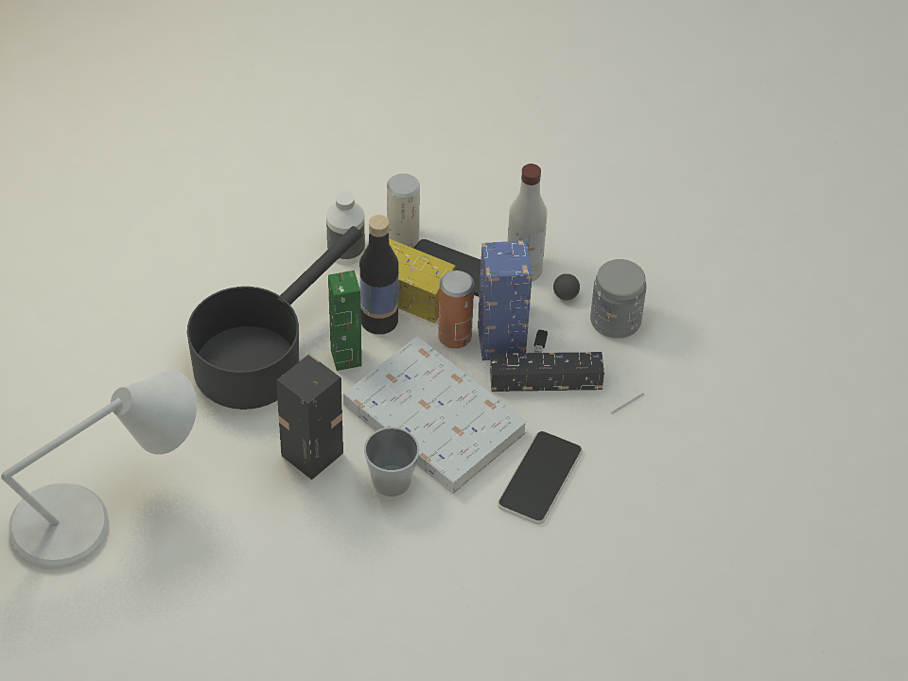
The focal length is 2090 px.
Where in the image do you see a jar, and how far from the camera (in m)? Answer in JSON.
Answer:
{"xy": [618, 299], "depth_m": 3.226}

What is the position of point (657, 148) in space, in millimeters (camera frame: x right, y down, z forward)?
(349, -329, 3569)

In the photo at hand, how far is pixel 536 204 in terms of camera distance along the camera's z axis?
324.8cm

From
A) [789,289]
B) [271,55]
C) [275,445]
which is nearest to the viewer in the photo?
[275,445]

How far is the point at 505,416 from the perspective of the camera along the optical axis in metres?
3.162

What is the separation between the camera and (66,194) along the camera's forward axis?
11.380 feet

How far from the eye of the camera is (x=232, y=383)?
3.145 meters

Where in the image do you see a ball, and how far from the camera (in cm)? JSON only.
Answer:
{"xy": [567, 287], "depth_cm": 331.7}

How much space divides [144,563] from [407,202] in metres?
0.722

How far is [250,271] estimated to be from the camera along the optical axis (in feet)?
11.060

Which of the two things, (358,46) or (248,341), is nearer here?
(248,341)

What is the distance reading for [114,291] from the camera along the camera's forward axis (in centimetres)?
333.8

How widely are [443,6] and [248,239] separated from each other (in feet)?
2.151

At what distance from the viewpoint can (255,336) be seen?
328.2 centimetres

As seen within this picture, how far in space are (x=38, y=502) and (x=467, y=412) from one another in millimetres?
654

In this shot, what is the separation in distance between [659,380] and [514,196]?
44.5cm

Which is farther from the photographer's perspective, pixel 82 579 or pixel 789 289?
pixel 789 289

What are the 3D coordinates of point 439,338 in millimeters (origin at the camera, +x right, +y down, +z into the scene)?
(-23, -4, 3282)

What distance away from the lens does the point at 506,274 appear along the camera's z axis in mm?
3115
